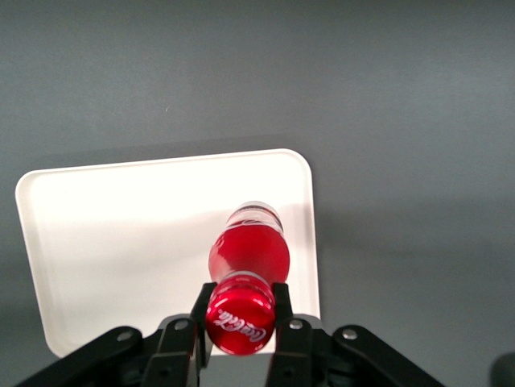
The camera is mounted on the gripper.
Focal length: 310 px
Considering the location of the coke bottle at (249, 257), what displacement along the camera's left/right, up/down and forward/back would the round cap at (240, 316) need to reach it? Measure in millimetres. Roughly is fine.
right: 2 mm, up: 15 mm, forward: 37 mm

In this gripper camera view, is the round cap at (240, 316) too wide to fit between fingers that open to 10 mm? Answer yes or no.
yes

